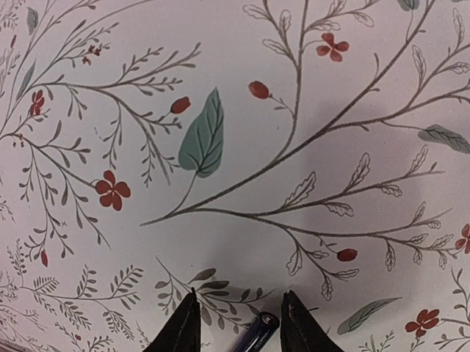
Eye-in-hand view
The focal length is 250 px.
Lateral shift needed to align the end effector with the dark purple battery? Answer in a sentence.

With respect to the gripper tips, the lateral displacement of the dark purple battery is 0.5 inches to the right.

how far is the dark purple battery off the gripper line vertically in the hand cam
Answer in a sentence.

In the gripper frame, the vertical correction needed to align with the dark purple battery is 0.4 inches down.

